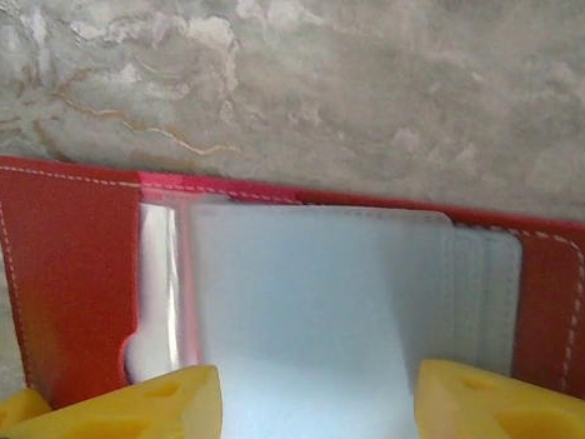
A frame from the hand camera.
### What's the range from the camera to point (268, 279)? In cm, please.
Roughly 10.7 centimetres.

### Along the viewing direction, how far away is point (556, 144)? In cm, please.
Roughly 8.0 centimetres.

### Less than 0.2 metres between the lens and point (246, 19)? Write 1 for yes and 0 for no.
1

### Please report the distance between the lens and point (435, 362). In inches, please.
Roughly 3.5 inches.

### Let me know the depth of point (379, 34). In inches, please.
Roughly 3.6 inches.

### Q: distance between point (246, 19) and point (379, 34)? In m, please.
Roughly 0.031 metres.

